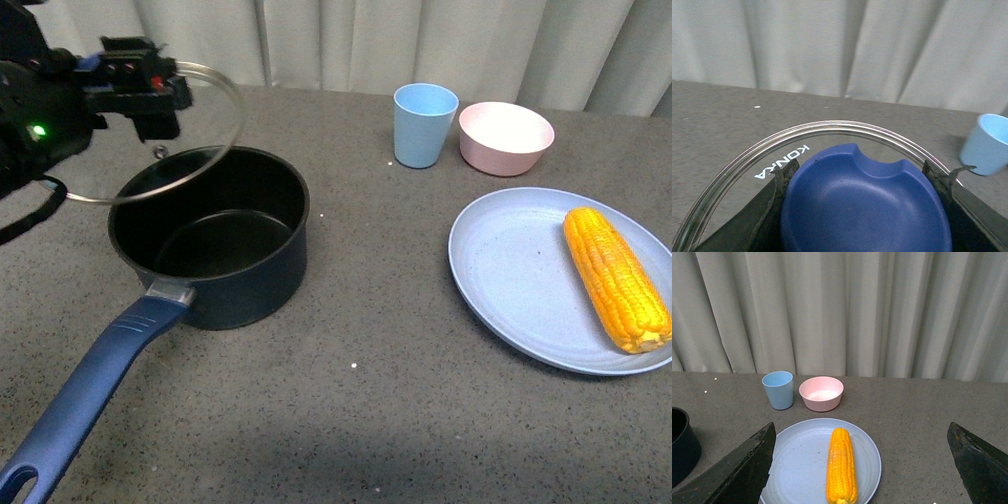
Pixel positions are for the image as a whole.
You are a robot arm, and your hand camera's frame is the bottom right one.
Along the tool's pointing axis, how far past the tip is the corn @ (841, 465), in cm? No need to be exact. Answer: 16 centimetres
